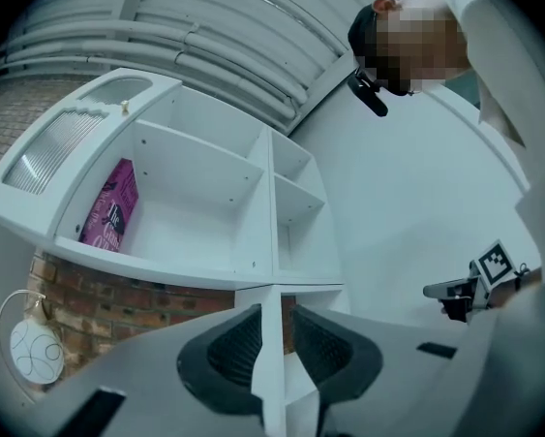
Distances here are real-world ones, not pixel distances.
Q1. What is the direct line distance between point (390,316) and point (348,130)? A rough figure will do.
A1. About 1089 mm.

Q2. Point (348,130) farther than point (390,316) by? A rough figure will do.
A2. By about 475 mm.

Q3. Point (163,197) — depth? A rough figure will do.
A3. Roughly 460 mm.

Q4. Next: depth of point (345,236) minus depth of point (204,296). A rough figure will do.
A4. Around 232 mm deeper.

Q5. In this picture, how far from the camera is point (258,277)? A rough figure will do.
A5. It's 274 mm away.

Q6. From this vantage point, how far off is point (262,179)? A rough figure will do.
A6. Roughly 451 mm from the viewpoint.

